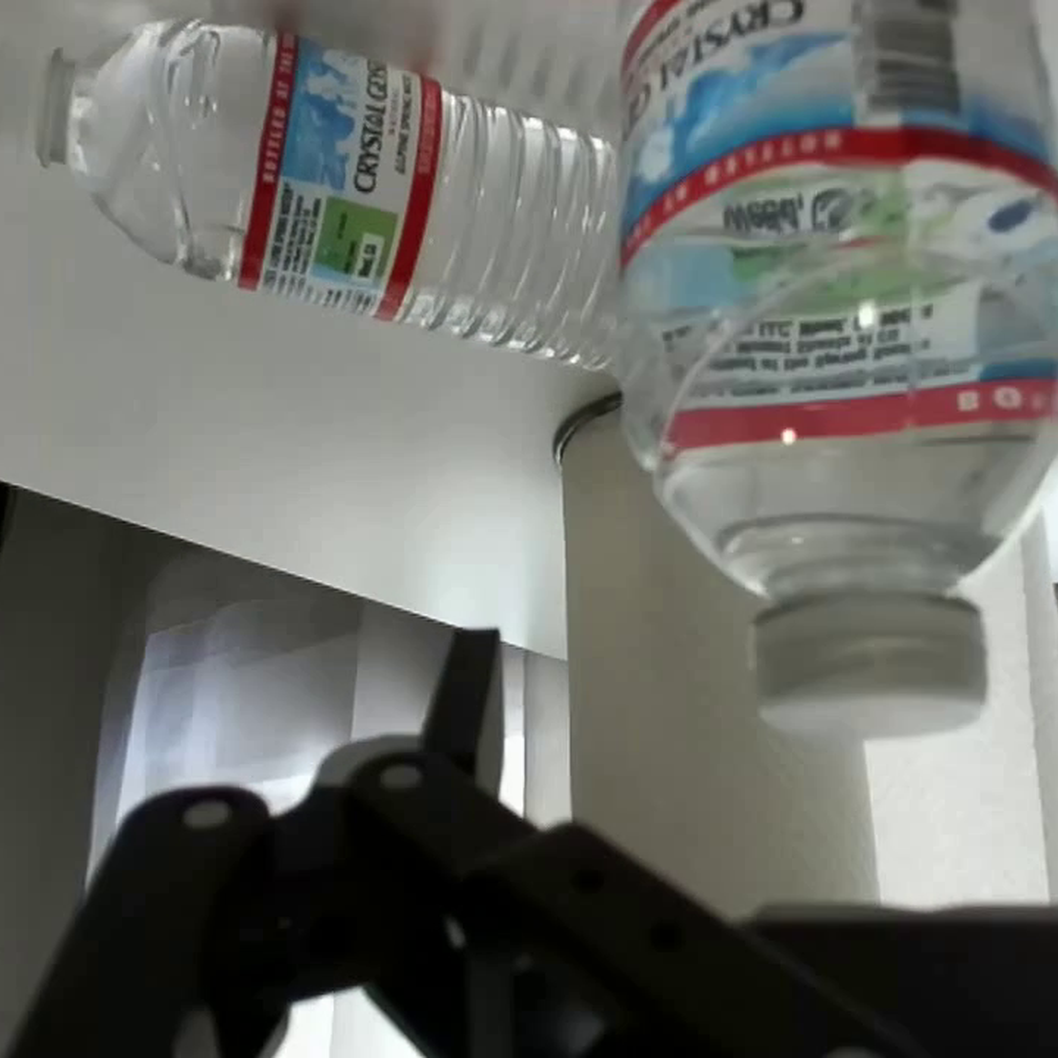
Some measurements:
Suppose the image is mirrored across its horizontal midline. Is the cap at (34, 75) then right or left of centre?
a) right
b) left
b)
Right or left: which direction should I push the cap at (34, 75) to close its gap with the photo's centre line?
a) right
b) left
a)
